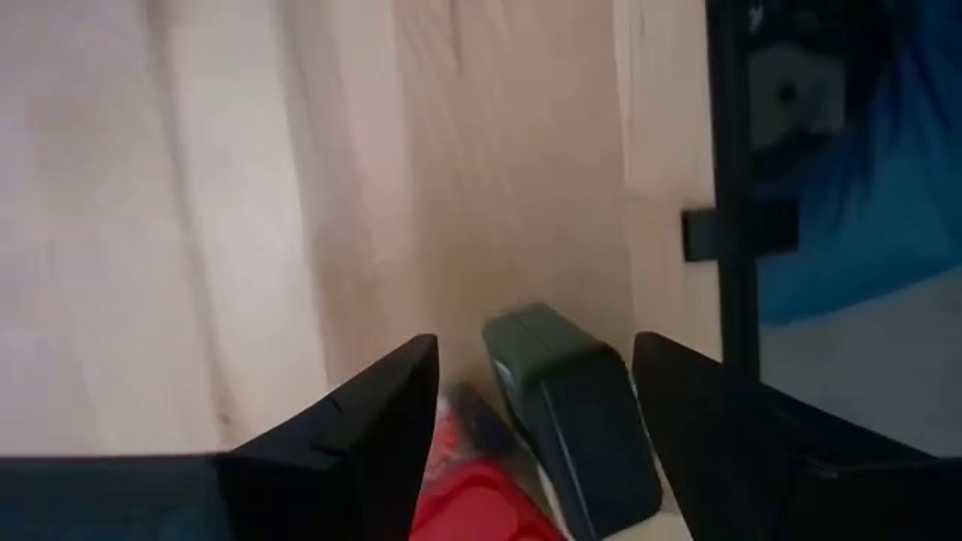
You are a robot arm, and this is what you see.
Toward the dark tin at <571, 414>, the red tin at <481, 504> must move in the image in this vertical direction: up.
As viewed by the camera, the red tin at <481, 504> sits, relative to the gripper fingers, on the left.
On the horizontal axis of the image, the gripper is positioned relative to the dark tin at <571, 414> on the left.
